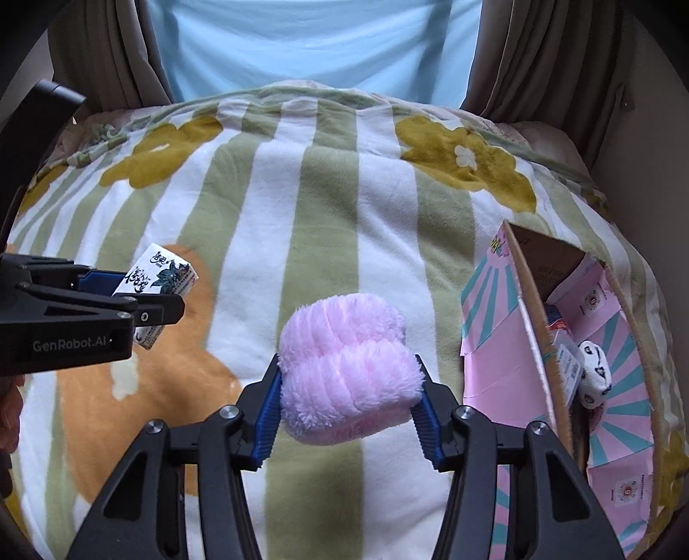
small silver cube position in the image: Not in frame.
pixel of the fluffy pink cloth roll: (347, 379)
